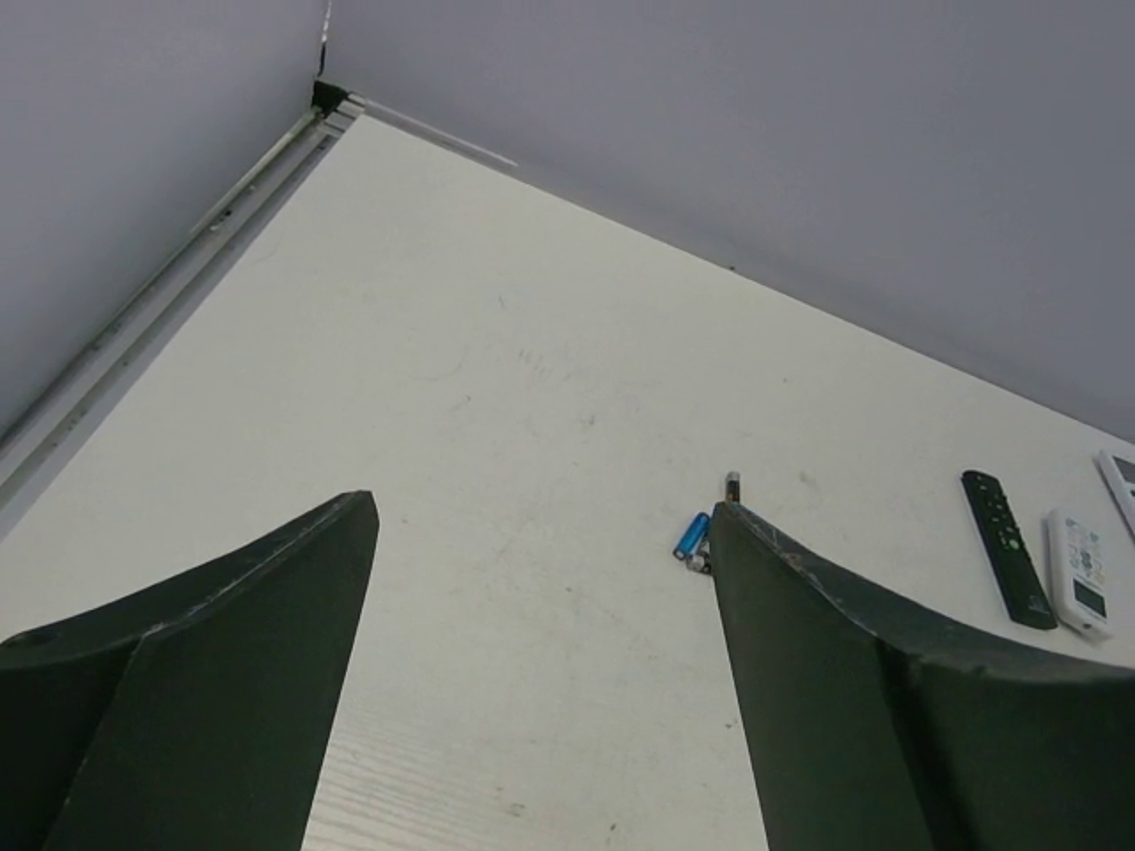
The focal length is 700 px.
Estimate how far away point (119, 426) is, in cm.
40.0
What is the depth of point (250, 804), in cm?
9.5
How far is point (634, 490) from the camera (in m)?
0.506
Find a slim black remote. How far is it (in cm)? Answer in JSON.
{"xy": [1022, 593], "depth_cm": 56.5}
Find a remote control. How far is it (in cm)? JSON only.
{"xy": [1073, 545], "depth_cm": 61.7}
